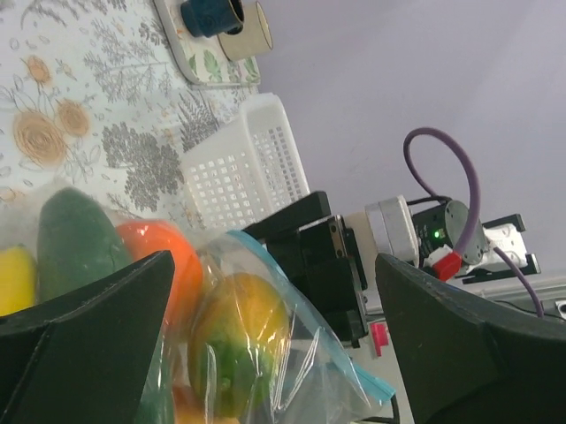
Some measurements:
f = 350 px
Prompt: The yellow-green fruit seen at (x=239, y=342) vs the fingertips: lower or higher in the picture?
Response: Lower.

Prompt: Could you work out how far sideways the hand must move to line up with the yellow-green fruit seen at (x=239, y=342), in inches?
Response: Left by 0.7 in.

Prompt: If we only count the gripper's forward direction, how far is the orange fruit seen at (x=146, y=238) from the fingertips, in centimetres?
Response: 3.1 cm.

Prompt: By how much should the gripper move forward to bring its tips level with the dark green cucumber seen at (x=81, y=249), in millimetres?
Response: 10 mm.

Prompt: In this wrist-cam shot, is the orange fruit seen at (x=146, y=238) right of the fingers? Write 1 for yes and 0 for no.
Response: 0

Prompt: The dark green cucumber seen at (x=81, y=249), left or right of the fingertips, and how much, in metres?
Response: Left by 0.092 m.

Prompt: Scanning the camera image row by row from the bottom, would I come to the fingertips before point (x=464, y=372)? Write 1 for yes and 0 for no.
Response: 0.

